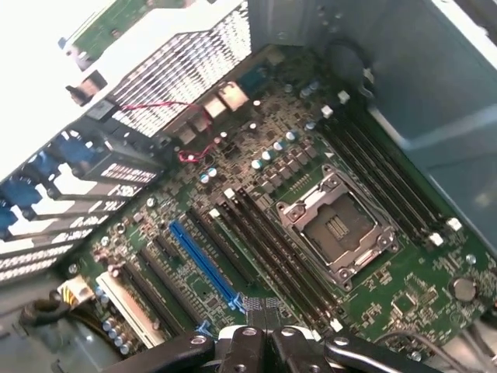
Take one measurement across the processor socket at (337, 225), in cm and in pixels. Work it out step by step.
True span ≈ 8.4 cm
Opposite edges: (309, 191), (369, 262)
Span in the image = √((369 - 309)² + (262 - 191)²) = 93 px
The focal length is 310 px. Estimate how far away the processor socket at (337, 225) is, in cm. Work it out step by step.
Depth = focal length × true span / span in the image = 310 × 8.4 / 93 = 28.0 cm
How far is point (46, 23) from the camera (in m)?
0.317
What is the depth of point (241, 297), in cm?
28.4
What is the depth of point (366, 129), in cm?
28.3
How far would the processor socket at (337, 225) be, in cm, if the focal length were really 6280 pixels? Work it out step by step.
Depth = focal length × true span / span in the image = 6280 × 8.4 / 93 = 567.2 cm
